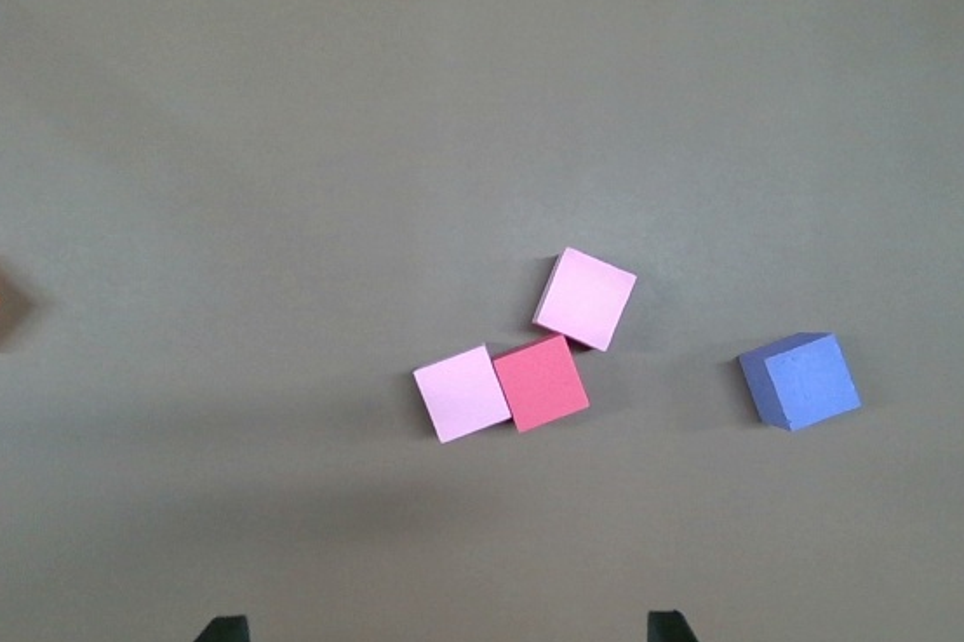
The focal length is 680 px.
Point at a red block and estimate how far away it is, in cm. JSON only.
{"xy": [540, 381], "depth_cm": 51.9}
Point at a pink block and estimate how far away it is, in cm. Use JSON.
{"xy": [587, 291], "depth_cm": 51.3}
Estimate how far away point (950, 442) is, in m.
0.583
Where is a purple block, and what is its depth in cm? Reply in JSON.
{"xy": [799, 378], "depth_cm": 51.8}
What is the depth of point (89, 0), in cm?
55.6
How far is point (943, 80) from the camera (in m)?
0.559
